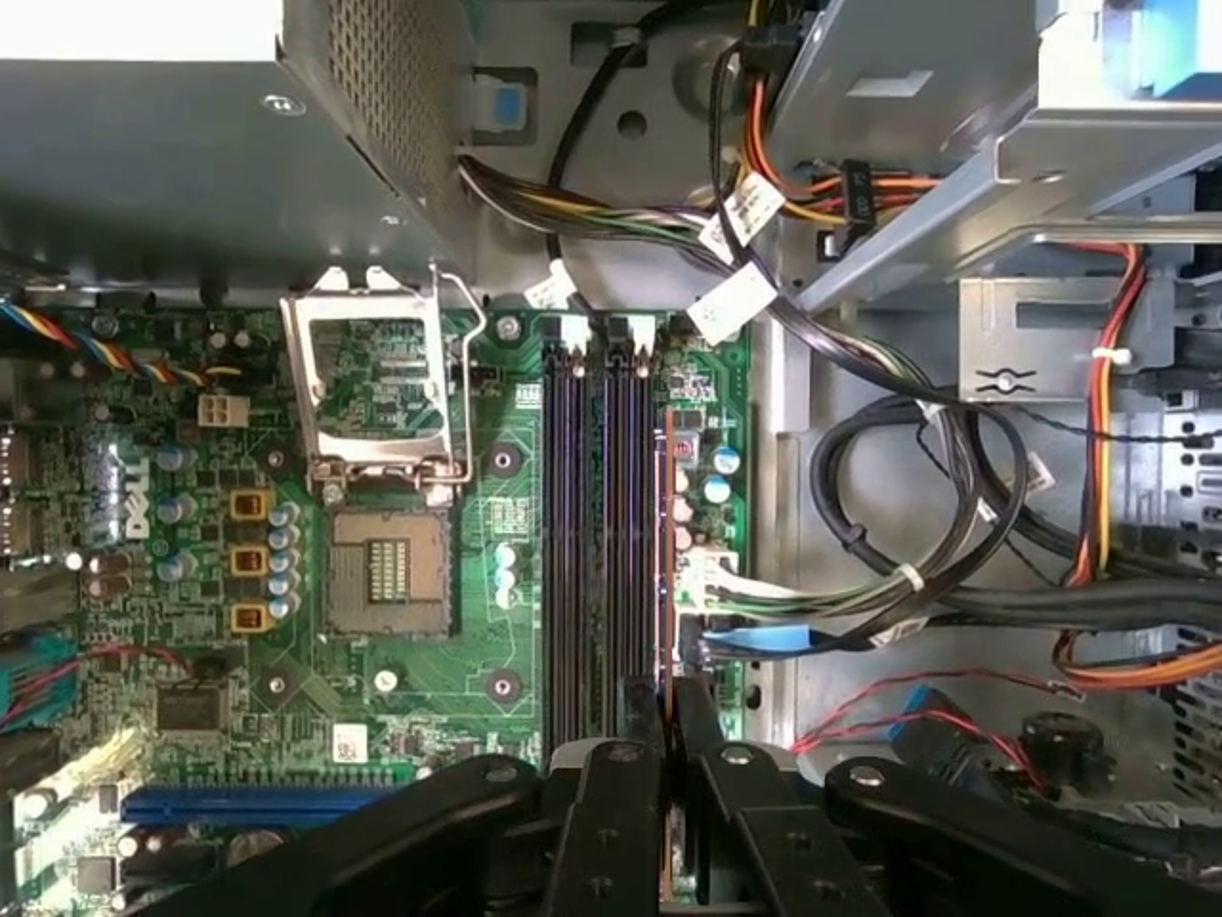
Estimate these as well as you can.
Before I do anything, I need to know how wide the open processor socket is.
Approximately 0.039 m
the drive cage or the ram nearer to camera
The drive cage
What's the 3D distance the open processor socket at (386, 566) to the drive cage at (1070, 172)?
Approximately 0.212 m
